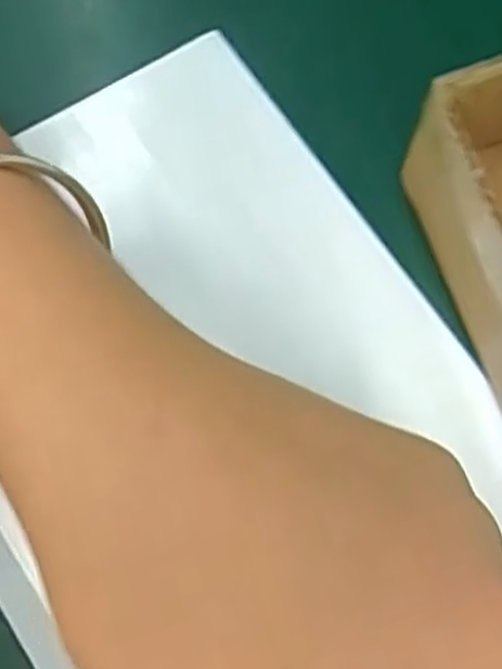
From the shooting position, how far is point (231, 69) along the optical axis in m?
0.310

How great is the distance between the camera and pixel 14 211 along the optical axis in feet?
0.604

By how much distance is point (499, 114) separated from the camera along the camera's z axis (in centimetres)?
27.9

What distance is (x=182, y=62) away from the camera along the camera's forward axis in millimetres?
313

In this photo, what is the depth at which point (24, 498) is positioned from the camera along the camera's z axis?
0.520ft

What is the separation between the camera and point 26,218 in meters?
0.185

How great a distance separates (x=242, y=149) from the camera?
11.99 inches

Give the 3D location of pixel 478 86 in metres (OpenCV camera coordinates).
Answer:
(0.069, -0.076, 0.251)

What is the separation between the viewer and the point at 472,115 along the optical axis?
0.890ft

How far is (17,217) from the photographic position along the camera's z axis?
0.604 ft
